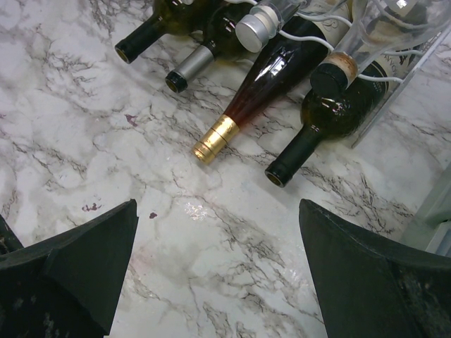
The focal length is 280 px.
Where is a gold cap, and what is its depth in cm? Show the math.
Pixel: (224, 129)
Endpoints: (198, 158), (232, 120)
Size in pixels = √((232 - 198)² + (158 - 120)²) = 51 px
Physical size ≈ 6.4 cm
Depth = focal length × physical size / size in pixels = 280 × 6.4 / 51 = 35.1 cm
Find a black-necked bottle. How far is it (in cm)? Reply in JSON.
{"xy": [174, 17], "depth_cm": 39.1}
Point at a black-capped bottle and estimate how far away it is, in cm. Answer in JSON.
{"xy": [329, 119], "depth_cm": 31.1}
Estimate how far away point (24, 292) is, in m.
0.067
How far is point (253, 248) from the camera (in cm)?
32.8
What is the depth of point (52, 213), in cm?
35.4
